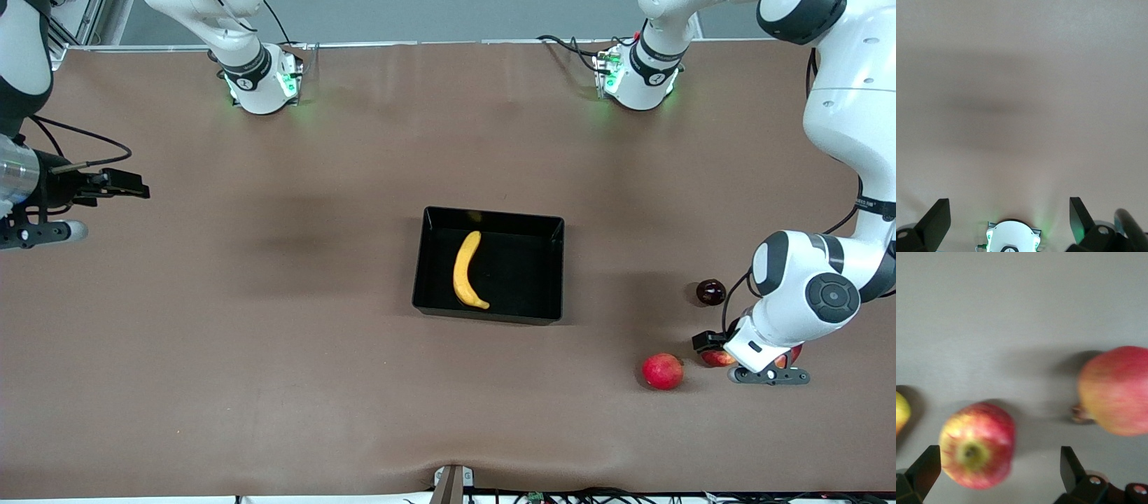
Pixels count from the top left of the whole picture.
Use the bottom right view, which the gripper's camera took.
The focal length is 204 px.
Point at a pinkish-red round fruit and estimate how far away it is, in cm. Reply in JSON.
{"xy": [1129, 391], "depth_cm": 14.3}
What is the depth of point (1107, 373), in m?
0.153
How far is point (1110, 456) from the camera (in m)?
0.218
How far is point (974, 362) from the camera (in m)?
0.223
